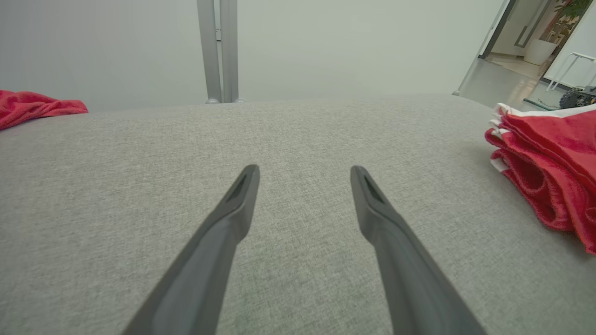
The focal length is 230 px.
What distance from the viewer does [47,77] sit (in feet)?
1.419

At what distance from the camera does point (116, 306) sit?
0.104 metres

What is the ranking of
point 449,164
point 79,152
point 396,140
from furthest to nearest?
point 396,140
point 449,164
point 79,152

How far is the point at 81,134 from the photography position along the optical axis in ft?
0.695

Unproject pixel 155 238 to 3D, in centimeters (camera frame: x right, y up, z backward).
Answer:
(-8.5, -4.7, -13.3)

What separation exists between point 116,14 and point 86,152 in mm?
404

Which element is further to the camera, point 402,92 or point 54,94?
point 402,92

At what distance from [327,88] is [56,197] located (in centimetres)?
66.5

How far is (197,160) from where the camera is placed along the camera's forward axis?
0.194 metres

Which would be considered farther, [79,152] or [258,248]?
[79,152]

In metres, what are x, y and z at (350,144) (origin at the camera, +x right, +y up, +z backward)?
(0.057, 0.016, -0.246)

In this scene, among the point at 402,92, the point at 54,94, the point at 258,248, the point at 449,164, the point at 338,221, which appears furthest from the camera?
the point at 402,92

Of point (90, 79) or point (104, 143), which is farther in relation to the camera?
point (90, 79)

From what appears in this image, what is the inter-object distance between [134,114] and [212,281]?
274mm

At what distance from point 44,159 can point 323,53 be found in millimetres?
612

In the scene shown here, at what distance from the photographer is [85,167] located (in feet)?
0.564

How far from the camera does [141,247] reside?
0.128m

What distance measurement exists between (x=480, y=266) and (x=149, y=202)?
0.228m

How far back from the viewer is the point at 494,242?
0.167 metres

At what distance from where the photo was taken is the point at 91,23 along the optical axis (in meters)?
0.417

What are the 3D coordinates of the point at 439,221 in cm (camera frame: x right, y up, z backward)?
(11.0, -4.8, -17.5)

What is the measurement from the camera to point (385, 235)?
0.239 ft

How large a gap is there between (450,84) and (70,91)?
1.233m
